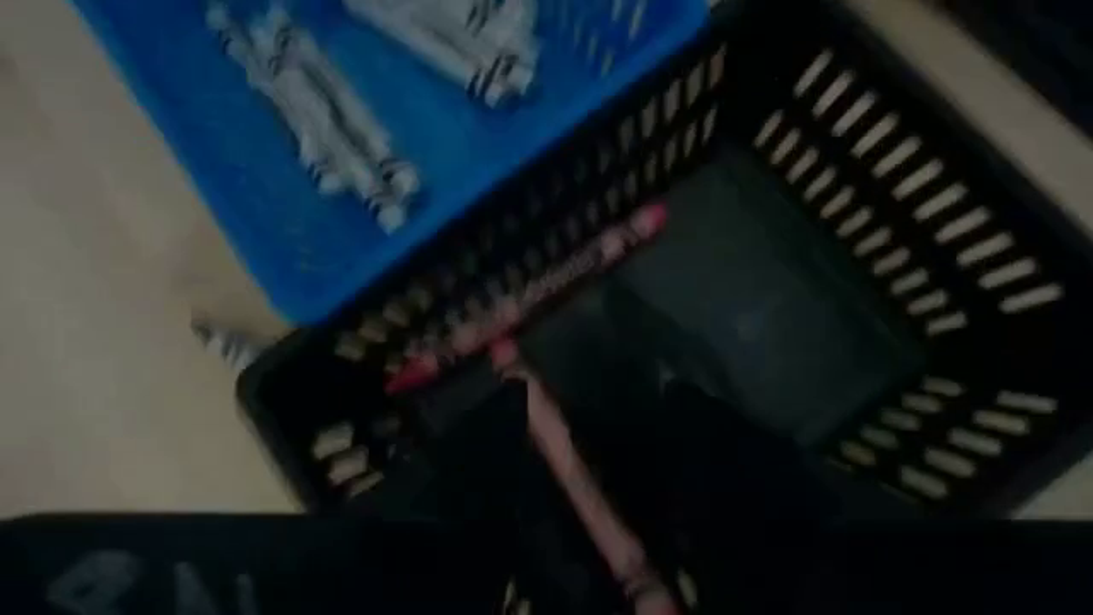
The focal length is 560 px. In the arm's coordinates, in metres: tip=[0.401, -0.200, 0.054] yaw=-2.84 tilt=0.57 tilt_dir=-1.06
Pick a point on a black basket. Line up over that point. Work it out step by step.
Black basket: pixel (788, 101)
Where the gripper would land: (610, 415)
Gap right in the image: about 0.048 m
Gap up in the image: about 0.076 m
Image right, in the arm's axes = (cos(yaw), sin(yaw)) = (cos(-2.84), sin(-2.84)) = (-0.955, -0.297)
Image up, in the arm's axes = (-sin(yaw), cos(yaw)) = (0.297, -0.955)
Move = gap right * image right + gap up * image up = 0.048 * (-0.955, -0.297) + 0.076 * (0.297, -0.955) = (-0.023, -0.087) m
Goal = tip + move = (0.401, -0.200) + (-0.023, -0.087) = (0.378, -0.287) m
Distance to move = sqrt((-0.023)^2 + (-0.087)^2) = 0.090 m
Lined up to begin with (within 0.02 m)? 0.090 >= 0.02, so no
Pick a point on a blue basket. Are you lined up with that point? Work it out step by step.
Blue basket: pixel (316, 250)
Where the gripper would land: (610, 415)
Gap right in the image: about -0.072 m
Gap up in the image: about 0.041 m
Image right, in the arm's axes = (cos(yaw), sin(yaw)) = (cos(-2.84), sin(-2.84)) = (-0.955, -0.297)
Image up, in the arm's axes = (-sin(yaw), cos(yaw)) = (0.297, -0.955)
Move = gap right * image right + gap up * image up = -0.072 * (-0.955, -0.297) + 0.041 * (0.297, -0.955) = (0.081, -0.018) m
Goal = tip + move = (0.401, -0.200) + (0.081, -0.018) = (0.482, -0.218) m
Distance to move = sqrt(0.081^2 + (-0.018)^2) = 0.083 m
Lined up (within 0.02 m)? 0.083 >= 0.02, so no
